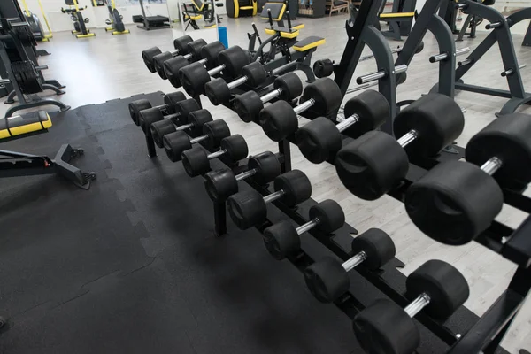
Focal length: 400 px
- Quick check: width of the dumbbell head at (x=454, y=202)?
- My estimate is 16.3 centimeters.
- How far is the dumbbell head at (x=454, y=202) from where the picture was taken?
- 75.5 centimeters.
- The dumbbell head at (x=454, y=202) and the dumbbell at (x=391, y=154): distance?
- Just about 16.7 centimeters.
